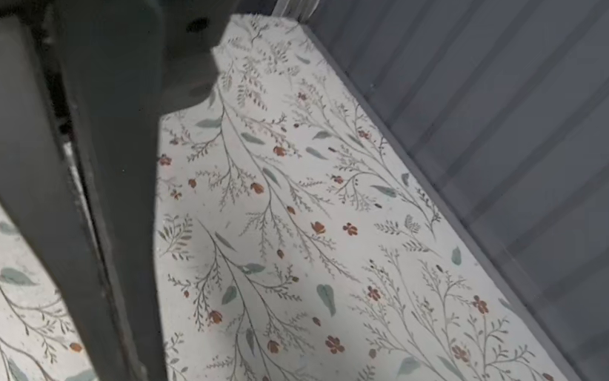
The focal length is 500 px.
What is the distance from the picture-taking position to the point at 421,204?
66.2 centimetres

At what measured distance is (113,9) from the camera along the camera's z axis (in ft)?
0.280

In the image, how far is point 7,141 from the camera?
7.7 centimetres

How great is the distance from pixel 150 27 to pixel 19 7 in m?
0.024

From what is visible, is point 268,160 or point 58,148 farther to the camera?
point 268,160

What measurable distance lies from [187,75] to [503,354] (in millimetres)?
502

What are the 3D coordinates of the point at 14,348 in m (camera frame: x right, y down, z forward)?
(-0.207, 0.108, 0.317)

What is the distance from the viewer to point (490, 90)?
2.202 feet

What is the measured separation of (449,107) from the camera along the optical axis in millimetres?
714

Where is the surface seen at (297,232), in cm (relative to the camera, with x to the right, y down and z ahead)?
(-1.3, 4.1, 53.3)

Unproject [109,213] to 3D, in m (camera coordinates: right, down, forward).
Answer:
(-0.036, 0.004, 0.087)

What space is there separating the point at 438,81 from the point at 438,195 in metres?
0.141

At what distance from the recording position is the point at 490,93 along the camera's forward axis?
2.203 feet

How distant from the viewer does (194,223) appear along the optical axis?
0.474 m

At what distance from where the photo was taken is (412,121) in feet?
2.483

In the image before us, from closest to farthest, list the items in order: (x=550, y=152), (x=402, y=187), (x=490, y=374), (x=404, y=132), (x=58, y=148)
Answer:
(x=58, y=148) → (x=490, y=374) → (x=550, y=152) → (x=402, y=187) → (x=404, y=132)

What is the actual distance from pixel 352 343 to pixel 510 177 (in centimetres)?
29.8

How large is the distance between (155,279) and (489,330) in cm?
53.1

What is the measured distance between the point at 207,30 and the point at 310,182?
467 mm

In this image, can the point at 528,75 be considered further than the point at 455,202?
No

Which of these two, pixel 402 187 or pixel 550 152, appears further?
pixel 402 187

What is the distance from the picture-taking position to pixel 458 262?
2.040 ft

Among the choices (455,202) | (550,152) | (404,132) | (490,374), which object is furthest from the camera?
(404,132)
